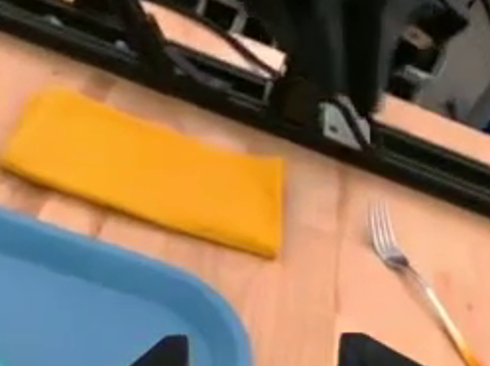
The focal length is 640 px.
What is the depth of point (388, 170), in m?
0.634
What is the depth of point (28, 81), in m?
0.567
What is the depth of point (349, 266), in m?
0.528
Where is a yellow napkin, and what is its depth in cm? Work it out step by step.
Location: (111, 158)
Edges: (19, 127), (281, 211)
Apparent size = sqrt((281 - 19)^2 + (211 - 127)^2) = 275 px
True size ≈ 22.3 cm
Distance from the camera = focal length * true size / apparent size = 640 * 22.3 / 275 = 51.9 cm
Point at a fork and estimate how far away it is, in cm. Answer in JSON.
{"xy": [386, 248], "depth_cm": 55.6}
